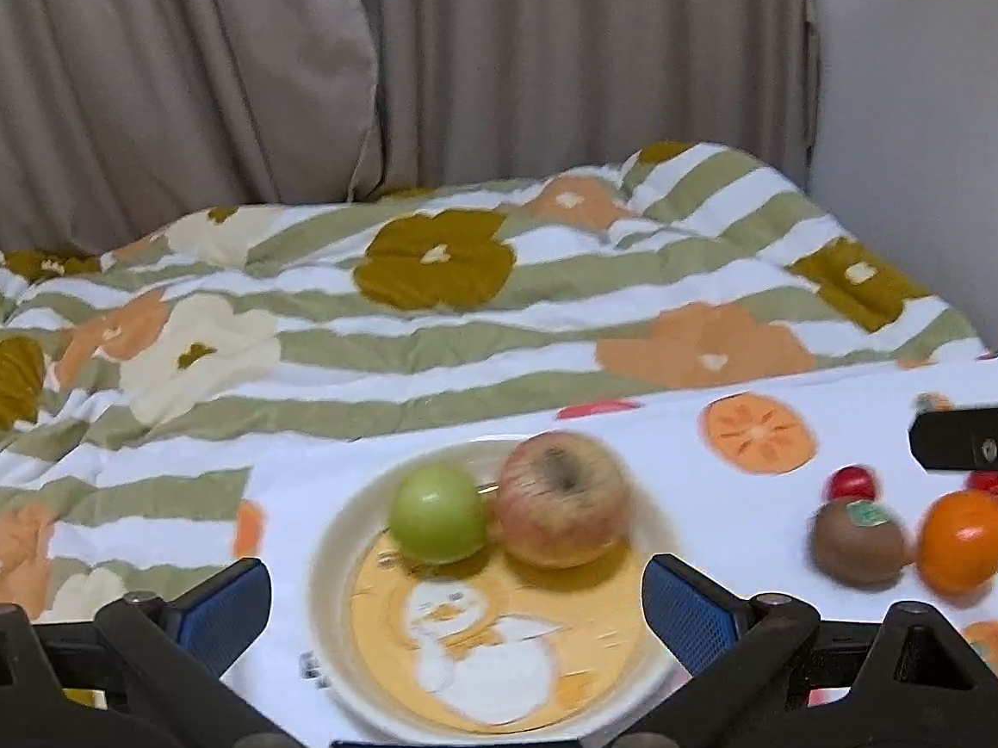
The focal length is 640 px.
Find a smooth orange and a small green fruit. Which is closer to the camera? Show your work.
Smooth orange: pixel (962, 547), depth: about 26.7 cm
Small green fruit: pixel (435, 512), depth: about 32.4 cm
Compare the depths: 26.7 < 32.4
Closer to the camera: smooth orange
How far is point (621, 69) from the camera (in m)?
1.227
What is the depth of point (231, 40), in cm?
104.3
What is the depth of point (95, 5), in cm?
93.8
